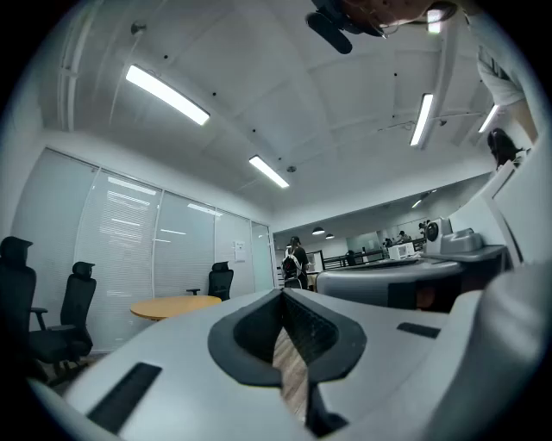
The estimated depth of the spot at pixel (x=360, y=144) from the camera is 2.84 m.
The camera sees the spot at pixel (x=269, y=188) at a depth of 4.24 m.
Measured in 3D, the distance from the spot at pixel (x=285, y=158) to the spot at pixel (x=360, y=144) is 2.07 m.
The scene depth at the spot at pixel (x=358, y=118) is 2.14 m.
